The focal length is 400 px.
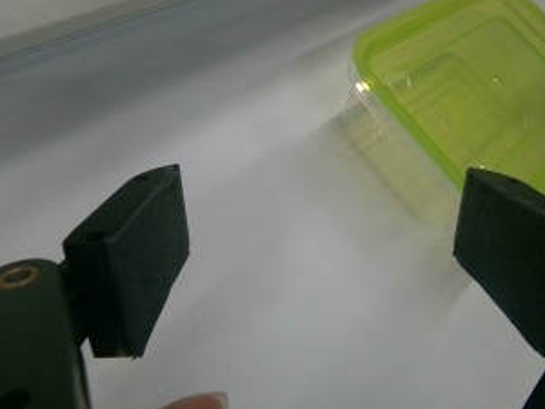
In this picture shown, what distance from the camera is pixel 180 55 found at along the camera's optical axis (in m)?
0.210

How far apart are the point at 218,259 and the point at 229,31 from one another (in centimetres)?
13.2

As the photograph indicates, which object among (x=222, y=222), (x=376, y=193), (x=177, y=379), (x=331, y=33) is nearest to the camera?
(x=177, y=379)

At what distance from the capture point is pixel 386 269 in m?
0.190

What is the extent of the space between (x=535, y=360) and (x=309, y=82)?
0.619 ft

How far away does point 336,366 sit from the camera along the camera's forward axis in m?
0.167

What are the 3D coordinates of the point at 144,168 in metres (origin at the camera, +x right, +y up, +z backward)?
(-0.057, 0.016, -0.181)

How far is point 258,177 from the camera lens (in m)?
0.193

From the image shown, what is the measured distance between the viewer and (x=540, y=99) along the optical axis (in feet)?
0.689

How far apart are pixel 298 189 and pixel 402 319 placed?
0.079 m

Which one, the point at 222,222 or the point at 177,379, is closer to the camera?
the point at 177,379

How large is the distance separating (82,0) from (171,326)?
0.156m

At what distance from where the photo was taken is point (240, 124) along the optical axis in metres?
0.202

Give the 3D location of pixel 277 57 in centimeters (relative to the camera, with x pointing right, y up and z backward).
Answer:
(0.3, 8.4, -22.6)

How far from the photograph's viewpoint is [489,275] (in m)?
0.092

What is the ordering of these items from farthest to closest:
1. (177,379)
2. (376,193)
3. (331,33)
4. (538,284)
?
(331,33)
(376,193)
(177,379)
(538,284)

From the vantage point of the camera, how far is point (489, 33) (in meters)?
0.215

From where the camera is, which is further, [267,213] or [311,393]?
[267,213]

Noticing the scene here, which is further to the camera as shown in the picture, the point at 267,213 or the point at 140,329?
the point at 267,213

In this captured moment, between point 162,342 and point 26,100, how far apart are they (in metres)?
0.122

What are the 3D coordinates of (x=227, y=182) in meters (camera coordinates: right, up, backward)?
(-0.021, 0.010, -0.188)

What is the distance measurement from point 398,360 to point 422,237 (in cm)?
6.4

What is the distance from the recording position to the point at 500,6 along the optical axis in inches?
8.66
